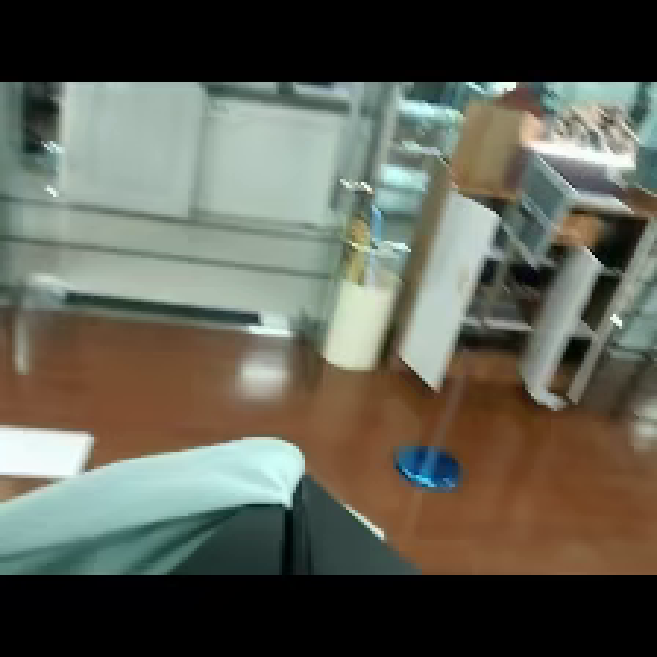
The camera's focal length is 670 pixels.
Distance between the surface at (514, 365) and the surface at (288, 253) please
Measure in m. roughly 0.841 m
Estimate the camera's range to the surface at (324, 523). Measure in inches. roughly 6.2 in
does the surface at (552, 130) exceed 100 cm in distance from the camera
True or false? true
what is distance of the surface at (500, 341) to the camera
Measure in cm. roughly 218.0 cm
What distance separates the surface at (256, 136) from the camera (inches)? roughly 83.1 in
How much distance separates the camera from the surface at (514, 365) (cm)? roughly 220.5 cm
